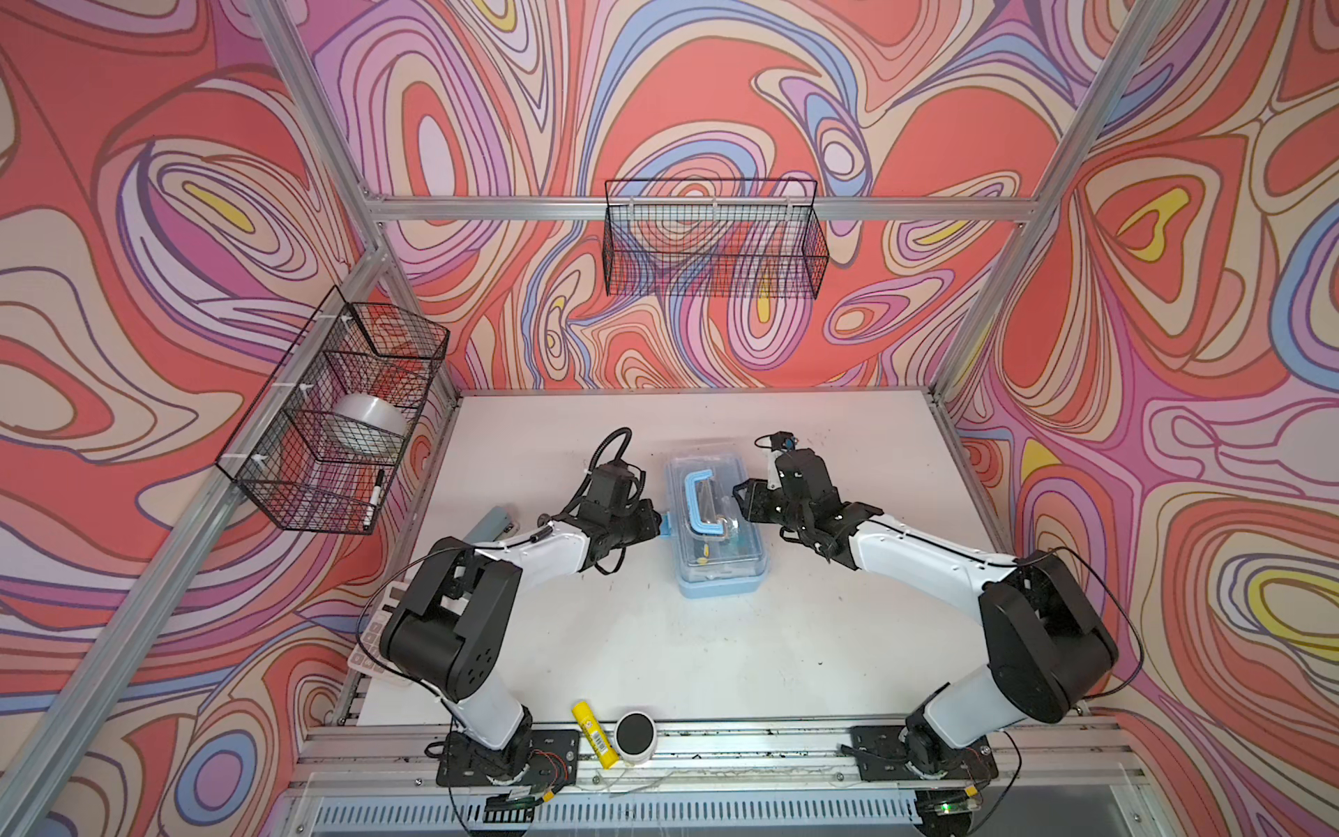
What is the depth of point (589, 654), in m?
0.851
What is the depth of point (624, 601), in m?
0.920
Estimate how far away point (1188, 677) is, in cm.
66.8
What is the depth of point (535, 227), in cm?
97.4
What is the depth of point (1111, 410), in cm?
78.8
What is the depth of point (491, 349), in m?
1.181
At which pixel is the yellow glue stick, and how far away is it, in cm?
(582, 710), 77.2 cm
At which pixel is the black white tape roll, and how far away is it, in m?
(636, 736), 0.721 m
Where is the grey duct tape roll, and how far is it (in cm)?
(377, 411), 75.1 cm
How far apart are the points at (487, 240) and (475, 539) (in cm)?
56.9
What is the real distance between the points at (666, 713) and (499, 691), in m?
0.299
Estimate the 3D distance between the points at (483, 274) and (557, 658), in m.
0.753
